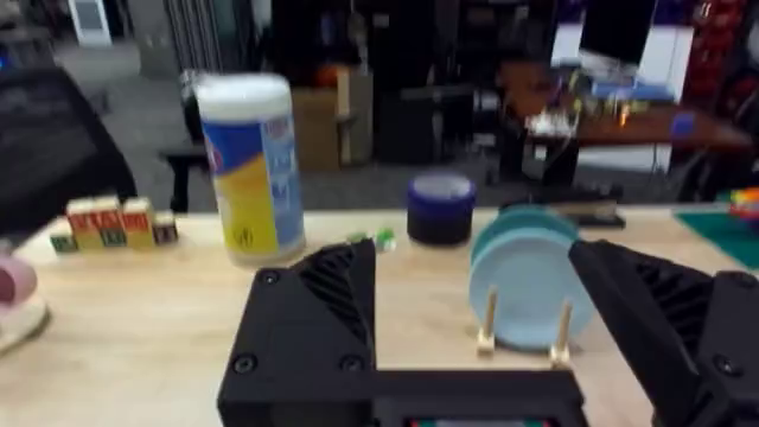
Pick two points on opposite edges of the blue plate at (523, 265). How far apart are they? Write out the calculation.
Physical size: about 12.4 cm
Opposite edges: (511, 230), (543, 349)
Size in pixels = sqrt((543 - 511)^2 + (349 - 230)^2) = 123 px
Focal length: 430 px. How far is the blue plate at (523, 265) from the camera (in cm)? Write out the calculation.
Depth = focal length * physical size / size in pixels = 430 * 12.4 / 123 = 43.3 cm
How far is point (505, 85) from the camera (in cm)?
213.1
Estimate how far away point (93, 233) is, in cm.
60.0
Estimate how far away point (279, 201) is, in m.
0.538
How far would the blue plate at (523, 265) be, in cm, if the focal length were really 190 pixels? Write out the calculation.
Depth = focal length * physical size / size in pixels = 190 * 12.4 / 123 = 19.2 cm
